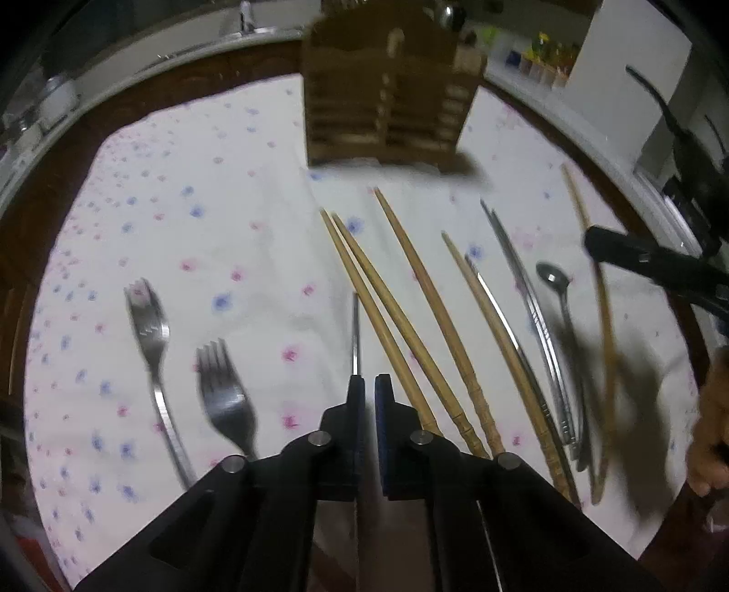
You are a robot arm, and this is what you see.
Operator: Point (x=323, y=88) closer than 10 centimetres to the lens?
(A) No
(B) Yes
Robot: A
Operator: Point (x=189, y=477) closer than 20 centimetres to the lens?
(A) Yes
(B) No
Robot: A
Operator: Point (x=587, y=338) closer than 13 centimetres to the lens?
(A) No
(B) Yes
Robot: A
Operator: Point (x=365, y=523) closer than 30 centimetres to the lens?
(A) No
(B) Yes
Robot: B
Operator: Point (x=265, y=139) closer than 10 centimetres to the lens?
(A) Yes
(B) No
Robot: B
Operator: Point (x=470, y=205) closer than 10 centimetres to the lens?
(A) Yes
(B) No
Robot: B
